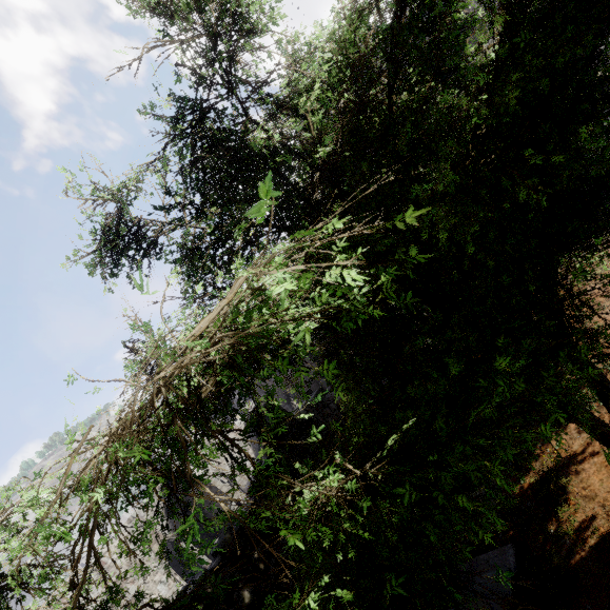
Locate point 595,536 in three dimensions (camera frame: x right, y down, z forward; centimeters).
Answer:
(619, 492, 699)

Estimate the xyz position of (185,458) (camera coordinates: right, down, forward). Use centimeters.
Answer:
(-52, 67, 149)

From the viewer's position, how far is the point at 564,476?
8383mm

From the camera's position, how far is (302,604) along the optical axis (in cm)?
231

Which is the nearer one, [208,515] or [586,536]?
[586,536]

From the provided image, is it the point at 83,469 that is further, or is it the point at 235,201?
the point at 235,201

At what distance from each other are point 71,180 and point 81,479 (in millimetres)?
3132

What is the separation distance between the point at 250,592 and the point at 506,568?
19.1 ft

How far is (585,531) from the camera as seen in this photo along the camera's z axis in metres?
7.24

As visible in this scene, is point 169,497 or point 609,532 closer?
point 169,497

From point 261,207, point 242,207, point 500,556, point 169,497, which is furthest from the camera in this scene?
point 500,556

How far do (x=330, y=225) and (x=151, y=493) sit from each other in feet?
4.77

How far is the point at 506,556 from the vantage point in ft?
26.7

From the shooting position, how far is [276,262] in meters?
1.73

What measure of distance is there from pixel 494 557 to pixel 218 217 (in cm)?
1039

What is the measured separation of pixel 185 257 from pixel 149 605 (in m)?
4.41

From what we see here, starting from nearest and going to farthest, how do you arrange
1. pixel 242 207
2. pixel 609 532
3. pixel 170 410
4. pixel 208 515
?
pixel 170 410
pixel 242 207
pixel 609 532
pixel 208 515

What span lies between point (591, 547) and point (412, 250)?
976 cm

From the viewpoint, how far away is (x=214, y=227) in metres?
5.07

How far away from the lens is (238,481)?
1101 inches

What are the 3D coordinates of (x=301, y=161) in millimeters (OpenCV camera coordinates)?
(-50, -2113, 4962)

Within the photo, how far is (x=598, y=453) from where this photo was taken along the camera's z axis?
26.6 ft

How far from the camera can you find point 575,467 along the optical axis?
8309 millimetres
